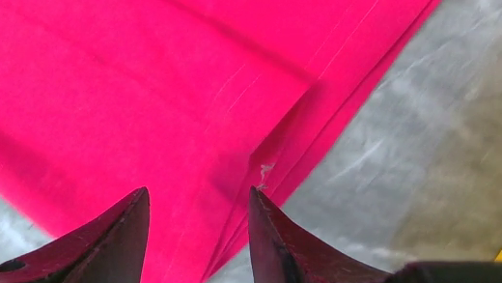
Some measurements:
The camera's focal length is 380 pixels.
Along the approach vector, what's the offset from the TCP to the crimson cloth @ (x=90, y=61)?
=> 0.057 meters
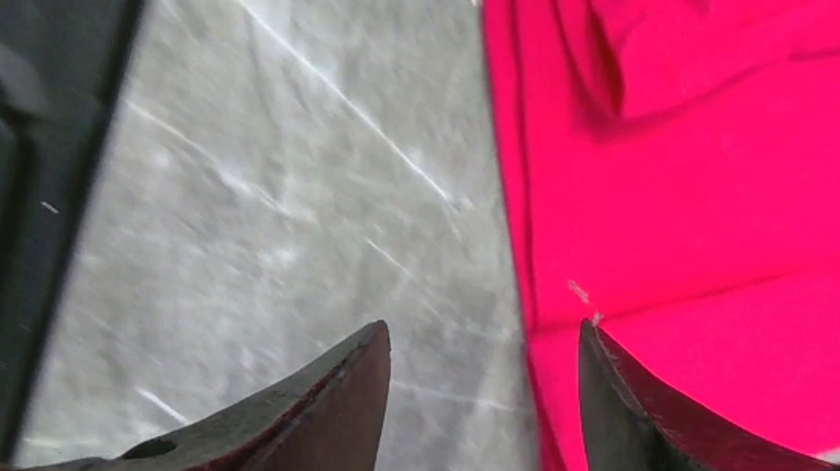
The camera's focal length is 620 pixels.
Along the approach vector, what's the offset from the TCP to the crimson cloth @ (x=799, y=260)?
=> 0.052 meters
